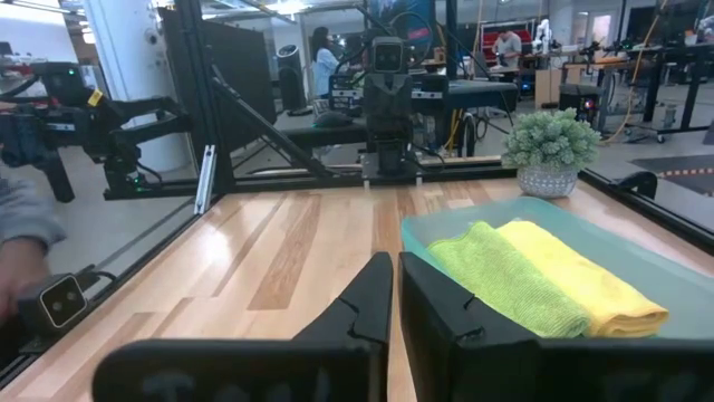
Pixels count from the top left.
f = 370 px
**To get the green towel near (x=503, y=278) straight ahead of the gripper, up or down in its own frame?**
Down

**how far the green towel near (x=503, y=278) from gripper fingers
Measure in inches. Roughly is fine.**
Approximately 9 inches

